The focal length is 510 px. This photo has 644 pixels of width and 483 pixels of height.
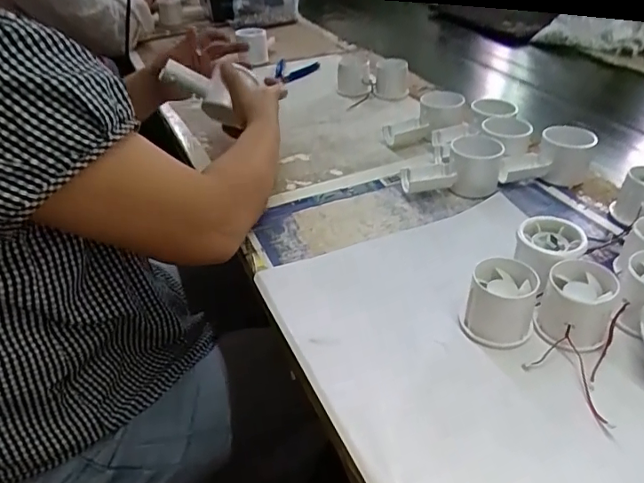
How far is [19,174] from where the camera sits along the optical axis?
35.7 centimetres

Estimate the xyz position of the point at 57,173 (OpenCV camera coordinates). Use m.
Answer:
(-0.183, -0.047, 0.366)

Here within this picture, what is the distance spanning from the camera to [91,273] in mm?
479

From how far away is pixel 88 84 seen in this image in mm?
379

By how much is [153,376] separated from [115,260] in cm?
15.3

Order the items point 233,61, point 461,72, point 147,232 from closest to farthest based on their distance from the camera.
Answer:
point 147,232 < point 233,61 < point 461,72

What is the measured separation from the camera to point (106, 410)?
1.758ft

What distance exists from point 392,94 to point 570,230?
0.48 m

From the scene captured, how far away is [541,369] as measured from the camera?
0.38 metres

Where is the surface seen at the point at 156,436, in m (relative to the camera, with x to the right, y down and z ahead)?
(-0.176, 0.208, 0.558)

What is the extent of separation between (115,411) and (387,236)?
0.33m

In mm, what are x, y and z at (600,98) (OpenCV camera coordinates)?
(753, -385, 1344)

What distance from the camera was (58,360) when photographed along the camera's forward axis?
0.49 metres

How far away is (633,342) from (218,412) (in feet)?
1.40

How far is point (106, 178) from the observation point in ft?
1.28

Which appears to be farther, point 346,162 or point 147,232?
point 346,162

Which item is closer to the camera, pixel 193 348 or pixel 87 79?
pixel 87 79

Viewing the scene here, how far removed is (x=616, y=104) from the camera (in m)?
1.38

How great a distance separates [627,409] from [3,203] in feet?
1.48

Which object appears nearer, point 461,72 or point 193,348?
point 193,348

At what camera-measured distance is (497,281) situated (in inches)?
15.90

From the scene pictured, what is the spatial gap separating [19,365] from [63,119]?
0.23 metres

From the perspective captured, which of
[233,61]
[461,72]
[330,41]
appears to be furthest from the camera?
[461,72]
